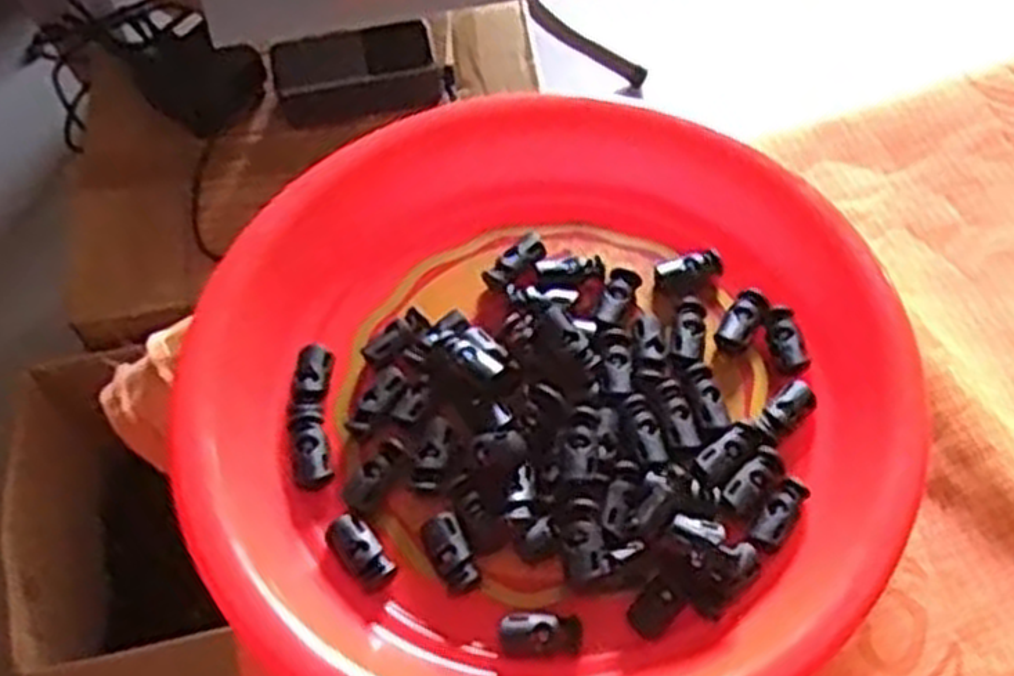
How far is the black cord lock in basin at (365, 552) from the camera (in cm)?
36.0
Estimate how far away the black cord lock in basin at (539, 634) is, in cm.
35.1
